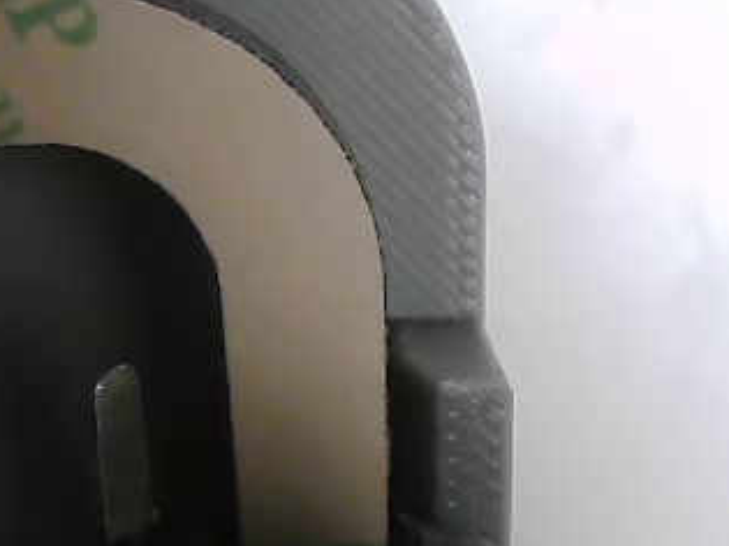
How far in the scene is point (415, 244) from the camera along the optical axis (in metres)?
0.139

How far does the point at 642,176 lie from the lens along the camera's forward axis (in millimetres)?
199

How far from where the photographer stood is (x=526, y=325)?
0.203 m

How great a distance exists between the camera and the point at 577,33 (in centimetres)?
19.6

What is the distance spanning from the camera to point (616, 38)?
7.71 inches

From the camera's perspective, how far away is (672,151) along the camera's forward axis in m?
0.199

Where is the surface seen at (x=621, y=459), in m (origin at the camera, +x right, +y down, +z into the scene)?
(0.034, 0.024, 0.206)

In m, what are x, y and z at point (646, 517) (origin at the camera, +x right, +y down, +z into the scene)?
(0.037, 0.032, 0.208)

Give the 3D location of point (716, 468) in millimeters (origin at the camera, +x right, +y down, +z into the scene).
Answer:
(47, 26, 207)

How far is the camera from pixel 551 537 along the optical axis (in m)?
0.208

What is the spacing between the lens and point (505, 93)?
0.646ft

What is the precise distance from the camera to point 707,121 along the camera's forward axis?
19.8 cm
